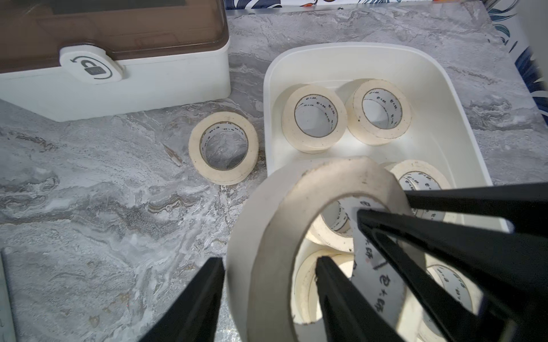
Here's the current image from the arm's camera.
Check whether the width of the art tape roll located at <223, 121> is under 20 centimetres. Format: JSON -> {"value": true}
